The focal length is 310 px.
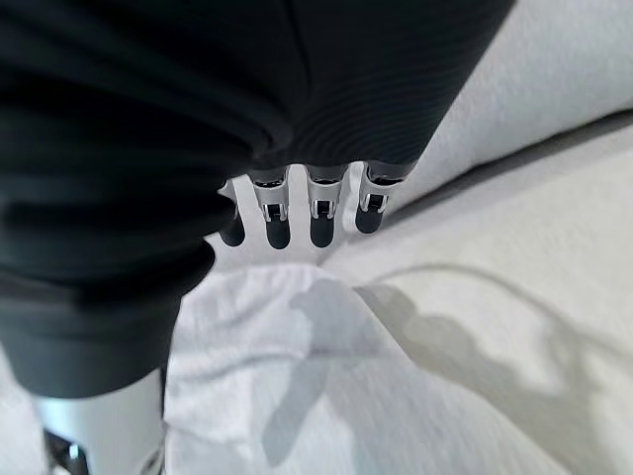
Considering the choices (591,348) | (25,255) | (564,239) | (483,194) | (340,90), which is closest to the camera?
(25,255)

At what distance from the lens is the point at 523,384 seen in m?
0.178

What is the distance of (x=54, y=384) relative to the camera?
0.200ft

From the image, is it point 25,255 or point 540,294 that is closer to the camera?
point 25,255

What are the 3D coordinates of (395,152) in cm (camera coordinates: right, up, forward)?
(3.1, 3.3, 10.3)

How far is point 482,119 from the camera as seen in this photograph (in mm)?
248

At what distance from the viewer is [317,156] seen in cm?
10.0

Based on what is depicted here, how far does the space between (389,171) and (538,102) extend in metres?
0.204

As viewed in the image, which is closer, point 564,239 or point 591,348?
point 591,348

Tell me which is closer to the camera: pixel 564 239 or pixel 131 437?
pixel 131 437

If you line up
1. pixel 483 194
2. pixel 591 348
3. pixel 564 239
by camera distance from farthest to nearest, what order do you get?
pixel 483 194 > pixel 564 239 > pixel 591 348

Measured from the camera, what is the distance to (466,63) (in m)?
0.067

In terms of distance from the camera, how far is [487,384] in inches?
7.32

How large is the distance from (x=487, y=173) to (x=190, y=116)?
0.306 m

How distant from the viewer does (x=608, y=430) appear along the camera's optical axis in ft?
0.496

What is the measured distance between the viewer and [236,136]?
0.065m

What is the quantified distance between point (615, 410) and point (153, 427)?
8.41 inches

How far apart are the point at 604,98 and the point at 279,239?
0.868 ft

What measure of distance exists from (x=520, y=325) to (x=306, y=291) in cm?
14.6

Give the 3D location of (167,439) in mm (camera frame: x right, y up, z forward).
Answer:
(-93, -131, 219)

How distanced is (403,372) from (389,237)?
0.138m

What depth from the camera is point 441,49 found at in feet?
0.201

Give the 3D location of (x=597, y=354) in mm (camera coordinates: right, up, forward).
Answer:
(164, -56, 171)
